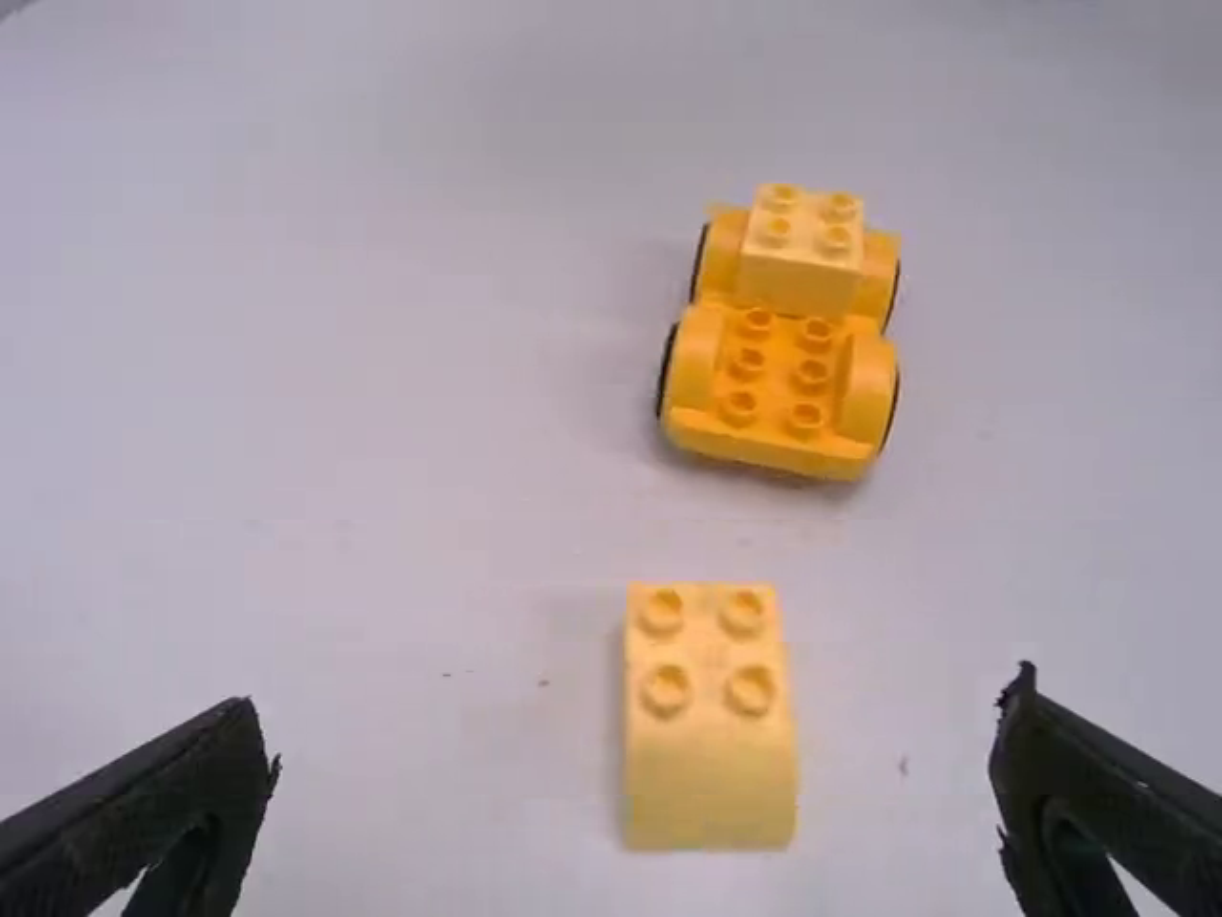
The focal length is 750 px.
In this image, is the loose yellow block at (707,717) narrower than 8 cm? Return a boolean.
Answer:
true
I'd like to know the width of the wheeled yellow vehicle at (787,342).
Answer:
5.6 cm
Is the paler block at (802,258) or is the loose yellow block at (707,717) the farther one from the camera?
Answer:
the paler block
